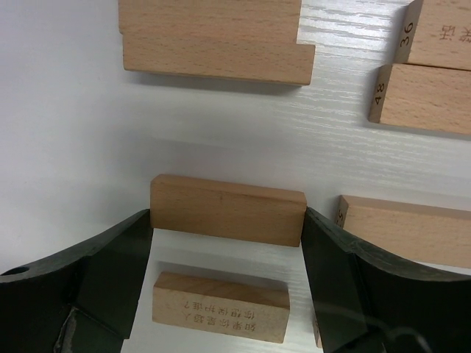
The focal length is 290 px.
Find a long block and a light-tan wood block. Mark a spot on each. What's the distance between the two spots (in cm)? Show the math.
Long block: pixel (436, 29), depth: about 11.1 cm
Light-tan wood block: pixel (234, 309), depth: about 15.7 cm
Difference across the image: about 15.0 cm
Depth difference = 15.7 - 11.1 = 4.6 cm
Distance = sqrt(difference across the image^2 + depth difference^2) = sqrt(15.0^2 + 4.6^2) = 15.7 cm
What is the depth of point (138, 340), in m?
0.187
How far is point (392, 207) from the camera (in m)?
0.137
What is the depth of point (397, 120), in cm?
12.2
